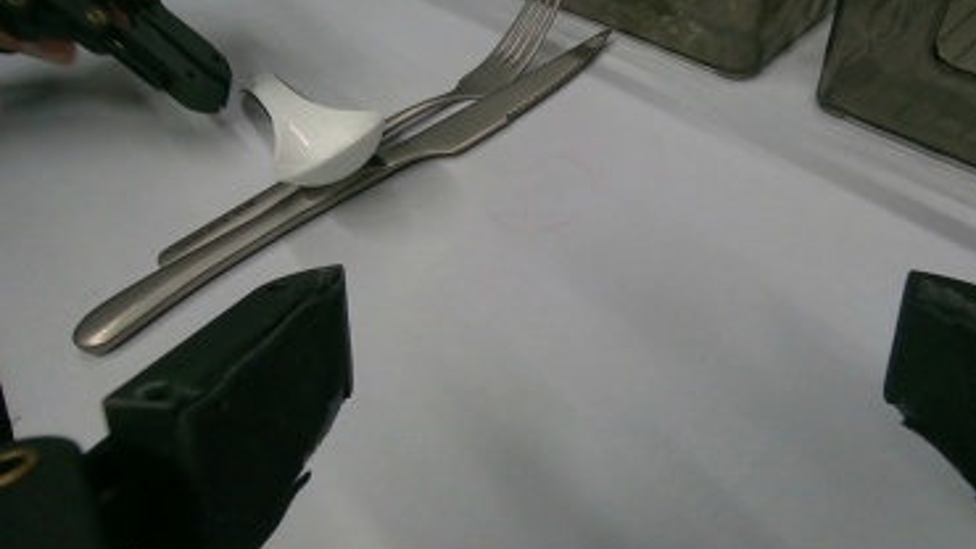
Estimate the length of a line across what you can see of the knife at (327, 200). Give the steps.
True span: about 22.6 cm
Edge pixels: (75, 343), (606, 43)
Apparent span = sqrt((606 - 75)^2 + (343 - 43)^2) = 610 px
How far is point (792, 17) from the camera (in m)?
0.230
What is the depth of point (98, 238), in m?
0.222
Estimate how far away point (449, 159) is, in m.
0.224
